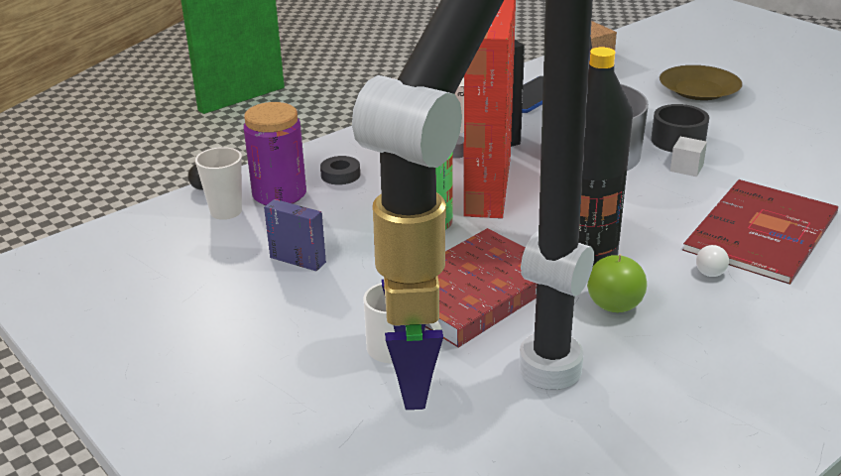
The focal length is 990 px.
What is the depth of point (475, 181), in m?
1.46
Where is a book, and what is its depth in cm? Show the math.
Pixel: (764, 229)
Edge pixels: (710, 212), (815, 245)
Size in pixels = sqrt((815 - 710)**2 + (245 - 212)**2) = 110 px
Actual size ~ 15.4 cm
Distance = focal length * actual size / size in pixels = 990 * 15.4 / 110 = 138.6 cm
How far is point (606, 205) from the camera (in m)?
1.28
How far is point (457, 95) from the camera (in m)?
1.69
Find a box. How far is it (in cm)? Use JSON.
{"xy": [489, 118], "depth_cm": 139.7}
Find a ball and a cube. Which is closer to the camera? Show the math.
Ball: at (712, 261), depth ~ 131.8 cm
Cube: at (688, 156), depth ~ 156.9 cm
Comparison: 131.8 < 156.9
Closer to the camera: ball
